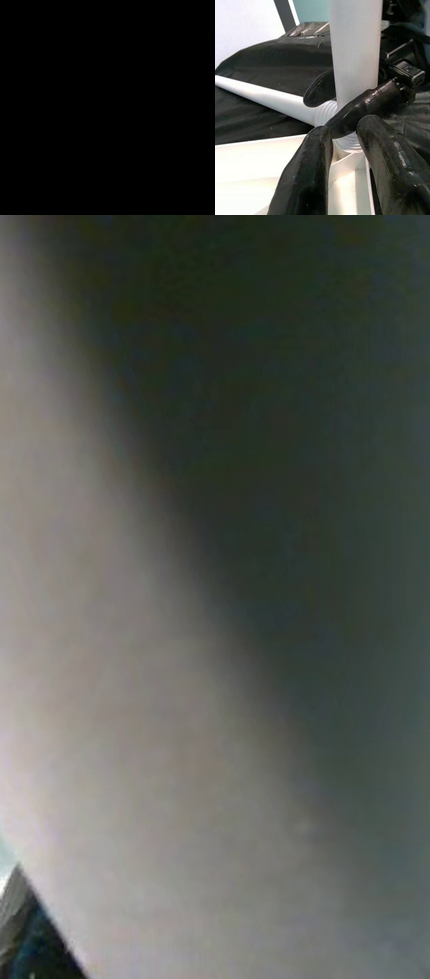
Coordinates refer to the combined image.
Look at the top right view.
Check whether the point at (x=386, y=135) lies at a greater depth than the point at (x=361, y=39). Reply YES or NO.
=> NO.
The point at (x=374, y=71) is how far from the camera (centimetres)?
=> 12.9 centimetres.
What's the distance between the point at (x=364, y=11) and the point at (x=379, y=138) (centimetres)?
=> 8.1 centimetres.
